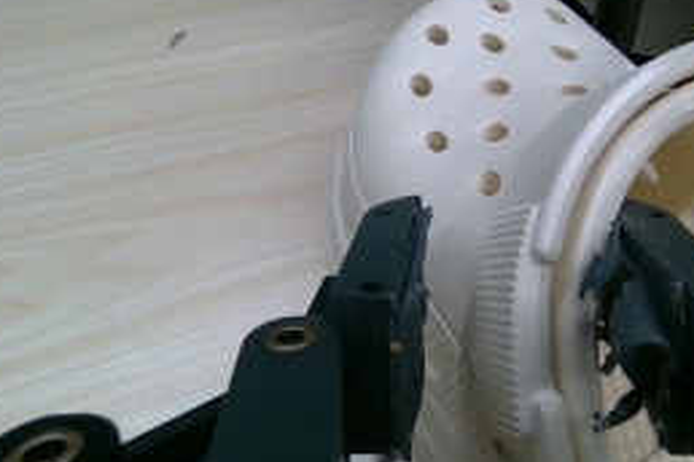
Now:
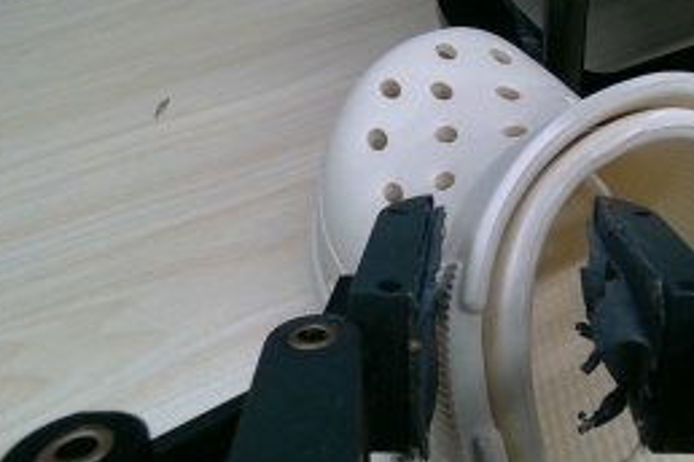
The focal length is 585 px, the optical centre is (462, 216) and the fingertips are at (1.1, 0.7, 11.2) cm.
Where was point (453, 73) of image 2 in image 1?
[506, 27]
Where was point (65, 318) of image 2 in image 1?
[57, 244]
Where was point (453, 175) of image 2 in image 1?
[506, 128]
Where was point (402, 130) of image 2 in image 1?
[449, 78]
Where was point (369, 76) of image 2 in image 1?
[415, 20]
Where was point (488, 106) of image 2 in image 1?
[543, 62]
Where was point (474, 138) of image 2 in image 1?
[529, 93]
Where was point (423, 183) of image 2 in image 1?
[470, 134]
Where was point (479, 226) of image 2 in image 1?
[558, 171]
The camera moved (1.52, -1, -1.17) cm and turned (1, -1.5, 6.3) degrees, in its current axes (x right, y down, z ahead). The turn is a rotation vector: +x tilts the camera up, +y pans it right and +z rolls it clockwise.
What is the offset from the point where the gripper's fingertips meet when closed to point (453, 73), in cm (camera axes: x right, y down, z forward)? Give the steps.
Same point in image 1: (506, 27)
Lens distortion: small
With the camera's turn undone = (506, 27) rotated by (-1, 1.5, -6.3) degrees = (501, 33)
Shift in x = 501 - 453 = 48 px
Pixels from centre = 501 - 462 = 39 px
Depth = (focal length * move right - pixels from centre * move ahead) / shift = (585 * 1.52 - 39 * (-1.17)) / 48 = (889.2 - (-45.63)) / 48 = 934.83 / 48 = 19.5 cm
Right of the camera = (x - centre x) * depth / focal length = (453 - 462) * 19.5 / 585 = -0.3 cm
Down from the camera = (y - centre y) * depth / focal length = (73 - 216) * 19.5 / 585 = -4.8 cm
From the fingertips = (right, down, depth) - fingertips = (-0.3, -4.8, 19.5) - (1.1, 0.7, 11.2) = (-1.4, -5.5, 8.3) cm
Would closing now pinch that exact spot? no
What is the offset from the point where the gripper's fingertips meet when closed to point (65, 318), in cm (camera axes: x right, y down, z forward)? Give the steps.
Same point in image 1: (57, 244)
Lens distortion: small
With the camera's turn undone = (57, 244) rotated by (-1, 1.5, -6.3) degrees = (85, 296)
Shift in y = 296 - 318 = -22 px
Pixels from centre = 296 - 216 = 80 px
Depth = (focal length * move down - pixels from centre * move ahead) / shift = (585 * (-1) - 80 * (-1.17)) / (-22) = (-585 - (-93.6)) / (-22) = -491.4 / (-22) = 22.3 cm
Right of the camera: about -15.3 cm
Down from the camera: about 3.9 cm
From the fingertips = (right, down, depth) - fingertips = (-15.3, 3.9, 22.3) - (1.1, 0.7, 11.2) = (-16.4, 3.2, 11.1) cm
Would closing now pinch that exact spot? no
